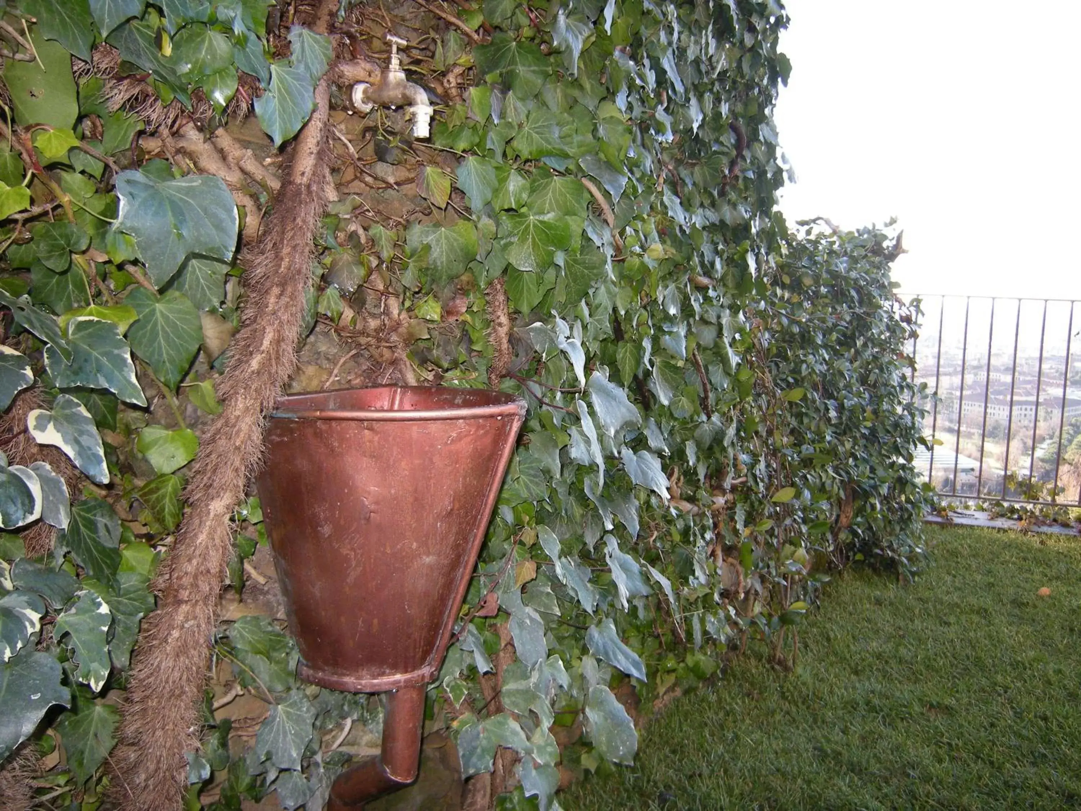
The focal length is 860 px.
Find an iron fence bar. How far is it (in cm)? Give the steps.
Position in the image: (1064, 403)
Edge pixels: (1055, 499), (1070, 302)
Span in pixels = sqrt((1070 - 1055)^2 + (499 - 302)^2) = 198 px
True span: about 106.3 cm
Distance = focal length * true span / span in pixels = 860 * 106.3 / 198 = 461.7 cm
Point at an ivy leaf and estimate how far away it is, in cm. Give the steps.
Position in the image: (176, 220)
Edge pixels: (120, 211), (237, 228)
Span in pixels = sqrt((237 - 120)^2 + (228 - 211)^2) = 118 px
True span: about 11.3 cm
Distance = focal length * true span / span in pixels = 860 * 11.3 / 118 = 82.4 cm
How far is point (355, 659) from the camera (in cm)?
91.4
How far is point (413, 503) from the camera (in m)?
0.87
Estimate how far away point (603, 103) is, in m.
1.29
